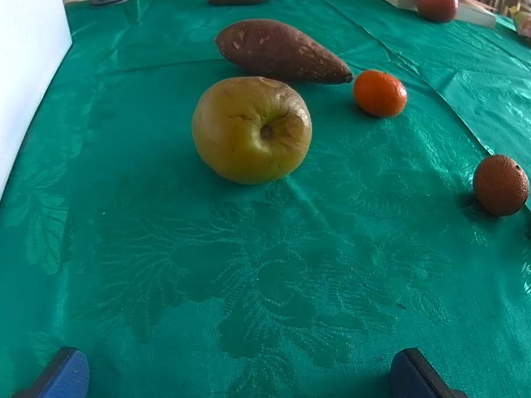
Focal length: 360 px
Q1. In a depth map coloured red for near and blue for far, would the sweet potato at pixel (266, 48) be bluer than the yellow apple?
A1. yes

Q2. If the image were spun half a turn in its own plane, would the small orange at pixel (380, 92) lie to the right or left of the yellow apple?
A2. left

Q3. The sweet potato is not as close as the small orange at pixel (380, 92) to which side edge of the photo, left or right?
A3. right

